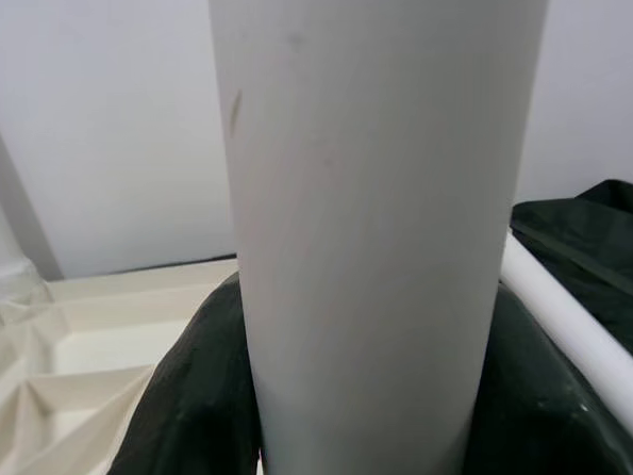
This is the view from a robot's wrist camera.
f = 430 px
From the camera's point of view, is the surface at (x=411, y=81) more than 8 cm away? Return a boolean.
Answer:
False
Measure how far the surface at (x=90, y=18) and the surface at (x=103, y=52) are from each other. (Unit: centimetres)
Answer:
3.0 cm
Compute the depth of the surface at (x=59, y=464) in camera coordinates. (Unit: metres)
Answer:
0.216 m
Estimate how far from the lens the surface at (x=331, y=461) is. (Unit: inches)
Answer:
2.3 in
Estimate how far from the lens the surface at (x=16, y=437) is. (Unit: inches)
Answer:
9.4 in
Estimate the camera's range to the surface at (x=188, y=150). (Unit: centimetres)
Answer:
43.9 cm
